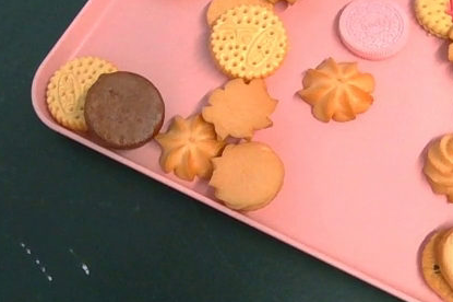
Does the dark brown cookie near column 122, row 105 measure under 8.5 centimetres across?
Yep.
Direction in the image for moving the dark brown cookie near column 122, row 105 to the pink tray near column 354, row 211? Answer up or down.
Down.
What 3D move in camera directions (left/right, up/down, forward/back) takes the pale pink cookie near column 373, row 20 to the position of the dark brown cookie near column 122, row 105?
Left by 14.7 centimetres, then down by 5.8 centimetres, then back by 3.1 centimetres.
